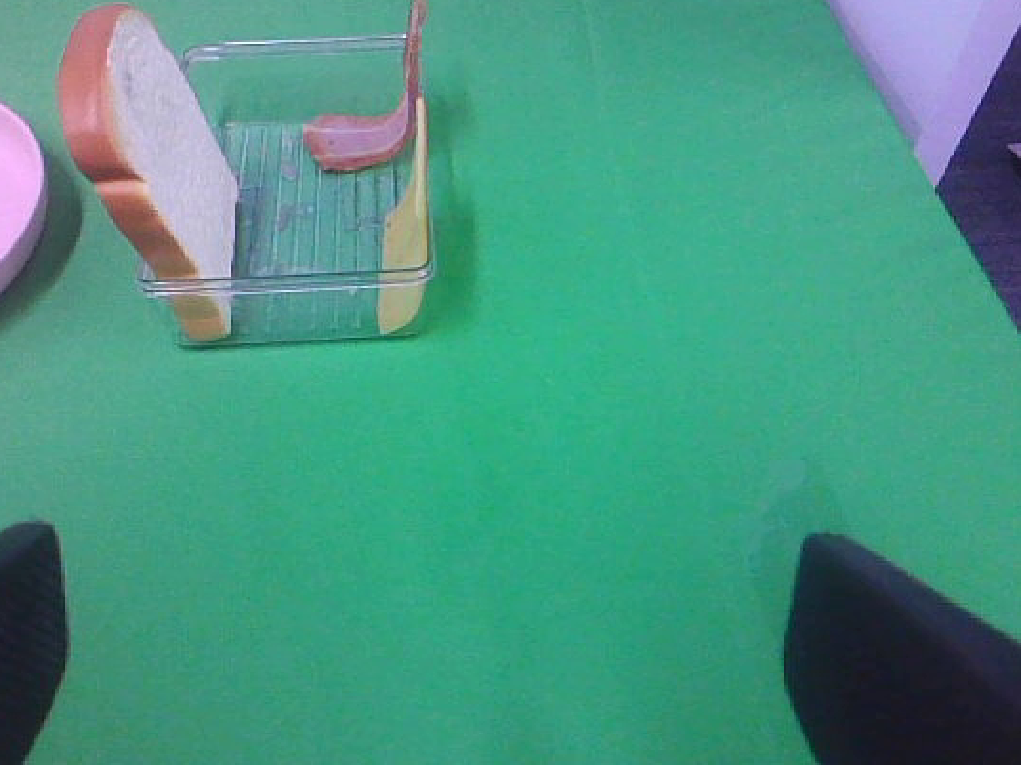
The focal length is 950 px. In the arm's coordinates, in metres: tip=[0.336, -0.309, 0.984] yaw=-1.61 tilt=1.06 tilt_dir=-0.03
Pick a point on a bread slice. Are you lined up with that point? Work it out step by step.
Bread slice: at (138, 136)
Going straight down, the gripper lands: below the picture
Error right in the picture ≈ -0.117 m
Error up in the picture ≈ 0.266 m
Picture right, in the arm's axes = (cos(yaw), sin(yaw)) = (cos(-1.61), sin(-1.61)) = (-0.039, -0.999)
Picture up, in the arm's axes = (-sin(yaw), cos(yaw)) = (0.999, -0.039)
Move = error right × picture right + error up × picture up = -0.117 × (-0.039, -0.999) + 0.266 × (0.999, -0.039) = (0.270, 0.107) m
Target = tip + move = (0.336, -0.309) + (0.270, 0.107) = (0.606, -0.202) m
Length of the move = √(0.270² + 0.107²) = 0.290 m
Lined up (within 0.02 m)? 0.290 ≥ 0.02, so no
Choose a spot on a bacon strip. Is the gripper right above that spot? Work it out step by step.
Bacon strip: at (342, 140)
Going straight down, the gripper lands: below the picture
Error right in the picture ≈ -0.045 m
Error up in the picture ≈ 0.386 m
Picture right, in the arm's axes = (cos(yaw), sin(yaw)) = (cos(-1.61), sin(-1.61)) = (-0.039, -0.999)
Picture up, in the arm's axes = (-sin(yaw), cos(yaw)) = (0.999, -0.039)
Move = error right × picture right + error up × picture up = -0.045 × (-0.039, -0.999) + 0.386 × (0.999, -0.039) = (0.387, 0.030) m
Target = tip + move = (0.336, -0.309) + (0.387, 0.030) = (0.723, -0.279) m
Length of the move = √(0.387² + 0.030²) = 0.388 m
Lined up (within 0.02 m)? 0.388 ≥ 0.02, so no
